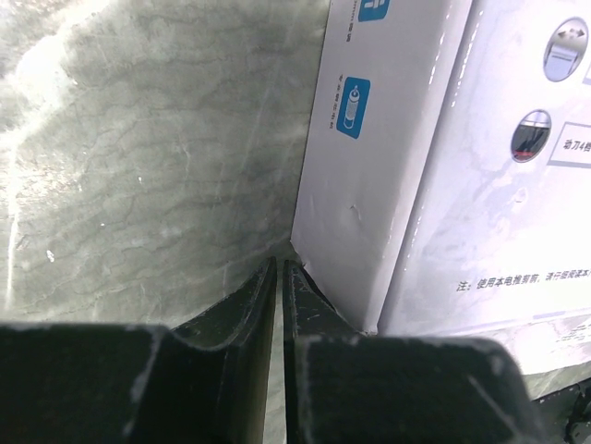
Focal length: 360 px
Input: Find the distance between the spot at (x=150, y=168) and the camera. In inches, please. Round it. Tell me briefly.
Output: The depth of the spot at (x=150, y=168) is 5 inches.
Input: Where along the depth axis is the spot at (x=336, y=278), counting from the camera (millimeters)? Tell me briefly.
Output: The spot at (x=336, y=278) has a depth from the camera of 115 millimeters.
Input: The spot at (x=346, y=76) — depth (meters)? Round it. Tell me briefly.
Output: Looking through the camera, the spot at (x=346, y=76) is about 0.11 meters away.
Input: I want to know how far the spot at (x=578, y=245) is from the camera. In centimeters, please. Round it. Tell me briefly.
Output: The distance from the camera to the spot at (x=578, y=245) is 11 centimeters.
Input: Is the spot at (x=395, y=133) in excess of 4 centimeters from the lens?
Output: Yes
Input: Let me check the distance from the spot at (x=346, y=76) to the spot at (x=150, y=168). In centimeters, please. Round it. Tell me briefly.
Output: The distance separating the spot at (x=346, y=76) and the spot at (x=150, y=168) is roughly 7 centimeters.
